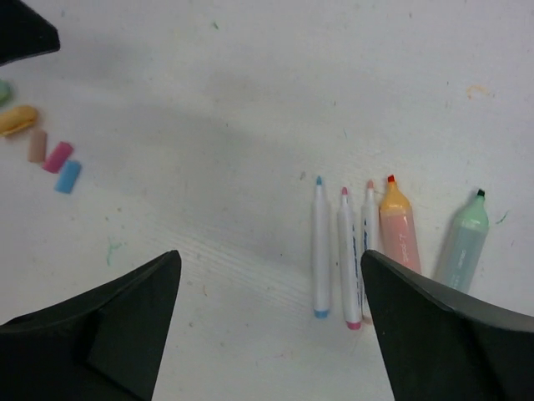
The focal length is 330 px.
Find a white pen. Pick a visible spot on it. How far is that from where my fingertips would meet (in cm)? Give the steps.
Where the fingertips would meet: pixel (270, 245), depth ≈ 14.9 cm
White pen: pixel (351, 294), depth ≈ 25.9 cm
Ahead = object depth − fingertip depth = 25.9 − 14.9 = 11.0 cm
Right of the fingertips ≈ 6.3 cm
Down from the fingertips ≈ 5.2 cm
Straight-line distance = √(ahead² + right² + down²) = √(11.0² + 6.3² + 5.2²) = 13.7 cm
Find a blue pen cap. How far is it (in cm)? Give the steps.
Pixel: (69, 173)
Edge pixels: (61, 192), (75, 160)
Apparent span = √((75 − 61)² + (192 − 160)²) = 35 px
Real span ≈ 3.2 cm
Depth = focal length × real span / apparent span = 330 × 3.2 / 35 = 30.2 cm
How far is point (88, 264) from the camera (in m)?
0.304
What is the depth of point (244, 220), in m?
0.281
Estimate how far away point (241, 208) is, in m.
0.282
